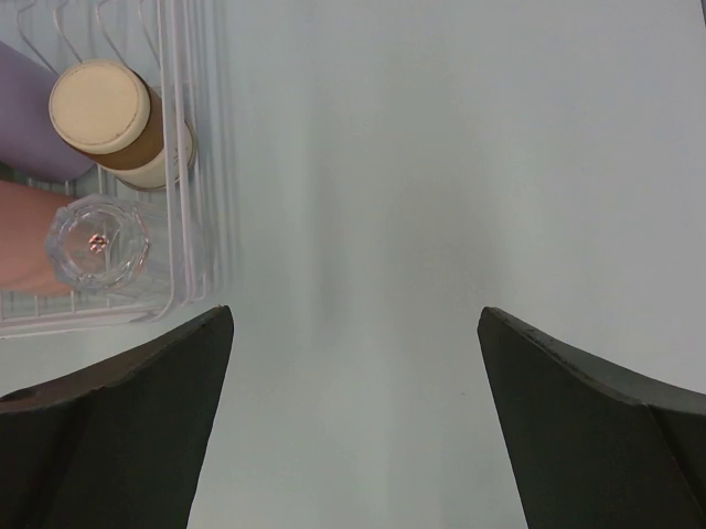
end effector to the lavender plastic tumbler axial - 18.6cm.
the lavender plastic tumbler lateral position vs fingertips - Left 23.8cm.
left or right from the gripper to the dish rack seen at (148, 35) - Left.
